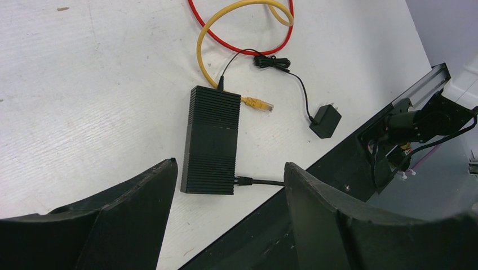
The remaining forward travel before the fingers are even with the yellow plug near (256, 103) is 19.4 centimeters.
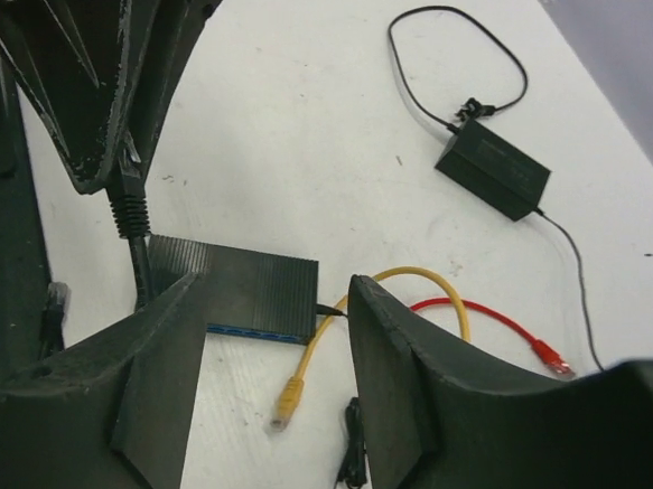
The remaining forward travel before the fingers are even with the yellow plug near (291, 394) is 5.7 centimeters.
